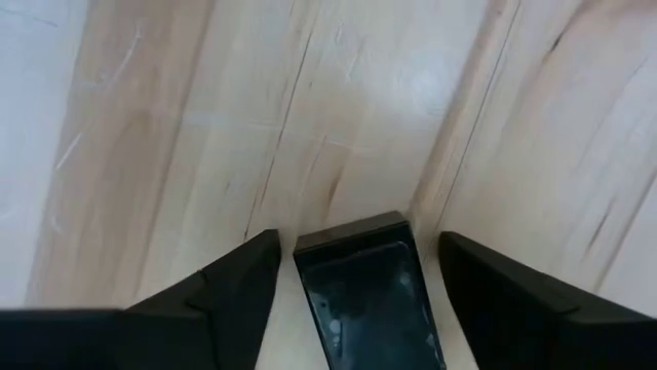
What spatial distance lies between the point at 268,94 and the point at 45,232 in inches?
3.25

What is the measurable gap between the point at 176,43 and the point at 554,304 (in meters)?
0.11

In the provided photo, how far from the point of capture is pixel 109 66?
95 mm

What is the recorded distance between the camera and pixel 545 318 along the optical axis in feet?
0.20

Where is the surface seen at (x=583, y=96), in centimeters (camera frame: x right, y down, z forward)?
(7.5, -2.7, 9.7)

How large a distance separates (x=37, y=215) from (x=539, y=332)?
5.42 inches

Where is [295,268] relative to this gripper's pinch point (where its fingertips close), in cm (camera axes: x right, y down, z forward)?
(-2.1, 0.7, -0.5)

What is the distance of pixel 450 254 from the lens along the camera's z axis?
0.318ft

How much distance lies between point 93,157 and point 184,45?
0.143 ft

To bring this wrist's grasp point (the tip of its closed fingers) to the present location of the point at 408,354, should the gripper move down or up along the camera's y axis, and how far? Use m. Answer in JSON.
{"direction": "down", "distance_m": 0.026}

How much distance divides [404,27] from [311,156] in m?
0.04

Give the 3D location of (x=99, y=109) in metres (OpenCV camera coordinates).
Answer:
(-0.068, -0.023, 0.097)

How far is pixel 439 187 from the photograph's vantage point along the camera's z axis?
0.334 ft

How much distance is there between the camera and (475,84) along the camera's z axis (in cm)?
9.7

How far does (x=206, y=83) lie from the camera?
0.10 metres

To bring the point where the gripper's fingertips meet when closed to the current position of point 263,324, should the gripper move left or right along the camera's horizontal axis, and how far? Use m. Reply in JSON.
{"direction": "left", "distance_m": 0.028}

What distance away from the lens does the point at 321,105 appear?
9.7 cm

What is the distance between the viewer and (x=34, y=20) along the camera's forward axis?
0.09 m

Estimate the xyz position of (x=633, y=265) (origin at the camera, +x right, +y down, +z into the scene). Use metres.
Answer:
(0.098, 0.025, 0.106)

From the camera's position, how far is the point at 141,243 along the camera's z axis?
0.10m

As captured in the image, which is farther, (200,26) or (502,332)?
(200,26)

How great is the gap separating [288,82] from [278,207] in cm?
3.7

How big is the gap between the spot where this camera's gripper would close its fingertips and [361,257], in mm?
24

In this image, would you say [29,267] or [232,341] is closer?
[232,341]

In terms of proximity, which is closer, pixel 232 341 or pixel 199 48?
pixel 232 341
